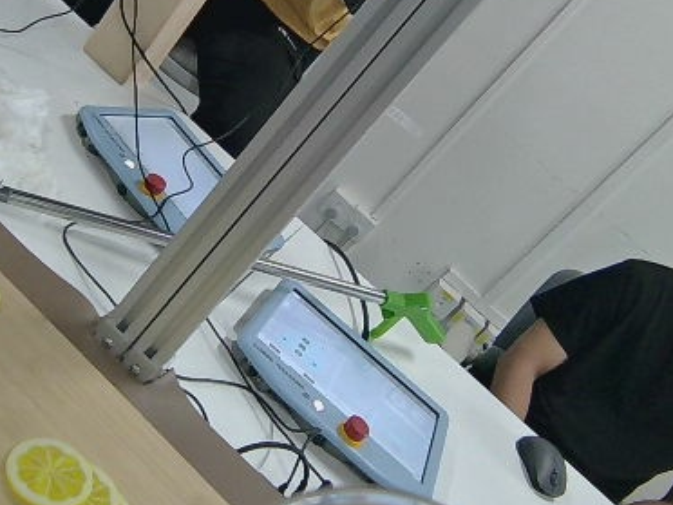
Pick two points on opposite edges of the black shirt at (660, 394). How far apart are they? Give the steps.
Physical size ≈ 39.0 cm
Endpoints: (655, 472), (669, 270)
Size in pixels = √((669 - 655)² + (472 - 270)²) = 202 px
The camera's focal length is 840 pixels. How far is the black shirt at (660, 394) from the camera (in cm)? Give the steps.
Depth = focal length × physical size / size in pixels = 840 × 39.0 / 202 = 162.2 cm
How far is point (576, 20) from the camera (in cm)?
232.7
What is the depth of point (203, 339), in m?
0.99
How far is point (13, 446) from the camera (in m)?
0.56
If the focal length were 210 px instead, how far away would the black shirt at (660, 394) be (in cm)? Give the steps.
Depth = focal length × physical size / size in pixels = 210 × 39.0 / 202 = 40.5 cm
